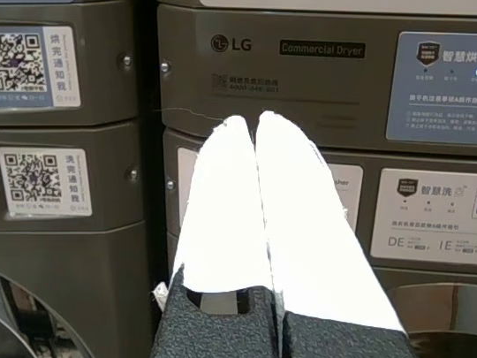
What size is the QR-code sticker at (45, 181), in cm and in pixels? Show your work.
True size ≈ 9.6 cm
Edges: (5, 182), (88, 181)
Size in the image = √((88 − 5)² + (182 − 181)²) = 83 px
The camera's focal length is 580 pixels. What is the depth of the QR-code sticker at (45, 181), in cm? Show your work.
Depth = focal length × true size ÷ size in the image = 580 × 9.6 ÷ 83 = 67.1 cm
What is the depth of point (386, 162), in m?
0.562
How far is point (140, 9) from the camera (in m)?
0.601
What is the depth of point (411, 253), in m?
0.603
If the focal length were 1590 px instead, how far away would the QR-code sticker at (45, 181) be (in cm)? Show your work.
Depth = focal length × true size ÷ size in the image = 1590 × 9.6 ÷ 83 = 183.9 cm
